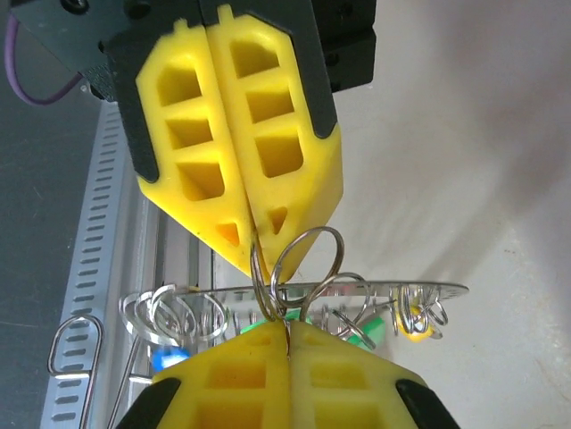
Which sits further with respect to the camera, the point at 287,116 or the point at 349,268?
the point at 349,268

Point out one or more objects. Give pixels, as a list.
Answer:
- keyring (357, 288)

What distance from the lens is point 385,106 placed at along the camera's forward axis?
0.338 metres

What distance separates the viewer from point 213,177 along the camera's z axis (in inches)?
3.45

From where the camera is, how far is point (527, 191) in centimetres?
27.7

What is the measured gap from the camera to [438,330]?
9.37 inches

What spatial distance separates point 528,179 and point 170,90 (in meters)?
0.299

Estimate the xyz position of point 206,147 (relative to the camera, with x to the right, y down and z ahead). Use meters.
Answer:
(-0.018, -0.016, 0.082)

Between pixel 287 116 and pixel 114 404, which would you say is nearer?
pixel 287 116

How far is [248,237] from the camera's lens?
82mm

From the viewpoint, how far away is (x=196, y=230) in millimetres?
84

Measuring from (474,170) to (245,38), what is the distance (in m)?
0.269

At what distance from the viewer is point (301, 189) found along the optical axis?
0.081 m

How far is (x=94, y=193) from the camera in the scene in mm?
343

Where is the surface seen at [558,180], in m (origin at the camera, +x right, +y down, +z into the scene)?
(0.219, -0.027, 0.277)

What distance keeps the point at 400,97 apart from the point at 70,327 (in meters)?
0.357

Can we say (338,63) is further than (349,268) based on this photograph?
No

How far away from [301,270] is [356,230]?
5.6 cm
